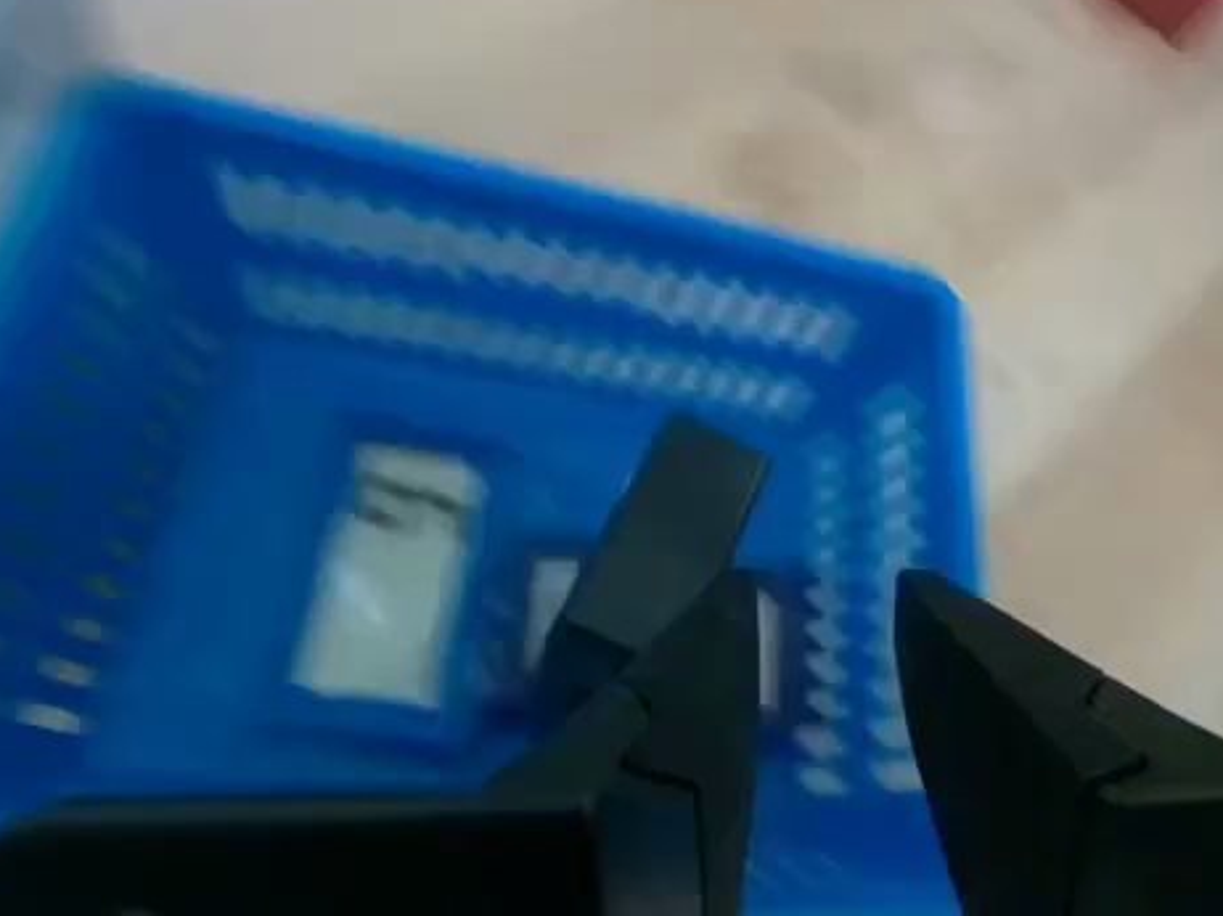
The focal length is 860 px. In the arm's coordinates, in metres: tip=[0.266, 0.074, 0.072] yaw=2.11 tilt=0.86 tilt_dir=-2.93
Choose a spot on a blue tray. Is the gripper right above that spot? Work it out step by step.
Blue tray: at (210, 361)
Where the gripper would land: (659, 697)
Gap right in the picture ≈ -0.096 m
Gap up in the picture ≈ 0.058 m
Picture right, in the arm's axes = (cos(yaw), sin(yaw)) = (cos(2.11), sin(2.11)) = (-0.513, 0.858)
Picture up, in the arm's axes = (-sin(yaw), cos(yaw)) = (-0.858, -0.513)
Move = gap right · picture right + gap up · picture up = -0.096 · (-0.513, 0.858) + 0.058 · (-0.858, -0.513) = (-0.001, -0.112) m
Target = tip + move = (0.266, 0.074) + (-0.001, -0.112) = (0.265, -0.038) m
Length of the move = √((-0.001)² + (-0.112)²) = 0.112 m
Lined up (within 0.02 m)? 0.112 ≥ 0.02, so no
